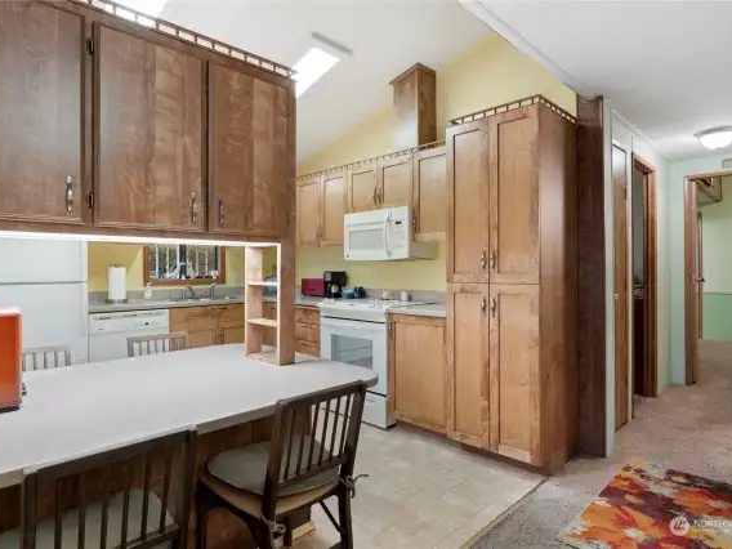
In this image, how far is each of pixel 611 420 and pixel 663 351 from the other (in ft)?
6.40

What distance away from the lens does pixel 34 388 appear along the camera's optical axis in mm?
1608

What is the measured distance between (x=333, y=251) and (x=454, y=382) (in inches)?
94.6

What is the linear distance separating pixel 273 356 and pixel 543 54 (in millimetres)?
2099

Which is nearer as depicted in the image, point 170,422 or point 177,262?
point 170,422

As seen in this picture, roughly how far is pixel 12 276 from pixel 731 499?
470 centimetres

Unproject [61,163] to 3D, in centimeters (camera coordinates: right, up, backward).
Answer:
(-91, 33, -134)

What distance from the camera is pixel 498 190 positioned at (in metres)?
2.89

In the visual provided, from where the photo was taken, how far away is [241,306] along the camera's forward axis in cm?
476

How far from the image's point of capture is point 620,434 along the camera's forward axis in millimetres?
3453

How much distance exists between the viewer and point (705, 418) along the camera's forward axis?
12.4 feet

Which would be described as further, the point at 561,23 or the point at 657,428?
the point at 657,428

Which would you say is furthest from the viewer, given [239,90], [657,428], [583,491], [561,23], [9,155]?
[657,428]

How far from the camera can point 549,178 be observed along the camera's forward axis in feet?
9.27

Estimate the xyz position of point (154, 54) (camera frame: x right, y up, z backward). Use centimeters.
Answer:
(-73, 76, -156)

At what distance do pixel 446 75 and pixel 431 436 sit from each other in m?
3.11

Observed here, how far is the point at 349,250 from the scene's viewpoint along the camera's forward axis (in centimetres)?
431

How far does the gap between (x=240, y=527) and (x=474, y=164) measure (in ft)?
8.01

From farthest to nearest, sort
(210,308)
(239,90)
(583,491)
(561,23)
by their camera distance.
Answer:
(210,308) > (583,491) > (561,23) > (239,90)

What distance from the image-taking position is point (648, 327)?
14.0 ft

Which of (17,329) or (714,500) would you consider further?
(714,500)

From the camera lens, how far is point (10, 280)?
3.22m

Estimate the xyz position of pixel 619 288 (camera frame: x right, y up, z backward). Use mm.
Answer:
(1892, -101, -3482)
